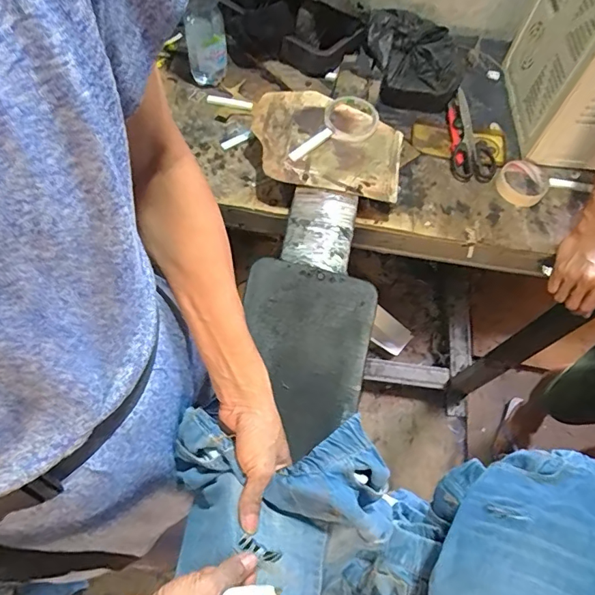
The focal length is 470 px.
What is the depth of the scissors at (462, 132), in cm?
79.3
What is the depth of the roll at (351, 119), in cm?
73.5
